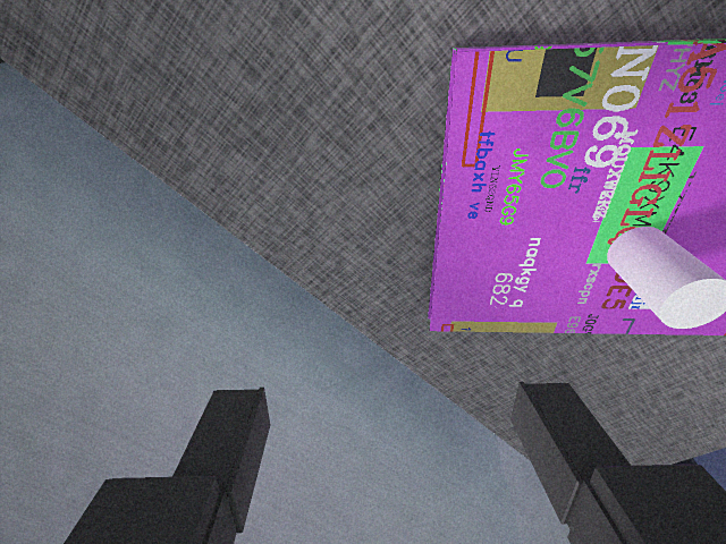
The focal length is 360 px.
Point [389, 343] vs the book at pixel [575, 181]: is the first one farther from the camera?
yes

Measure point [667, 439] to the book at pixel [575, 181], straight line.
roughly 0.300 metres

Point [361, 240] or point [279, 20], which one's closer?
point [279, 20]

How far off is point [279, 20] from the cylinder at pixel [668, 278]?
roughly 0.218 metres

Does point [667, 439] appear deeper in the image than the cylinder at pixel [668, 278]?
yes

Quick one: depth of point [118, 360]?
roughly 0.216 metres

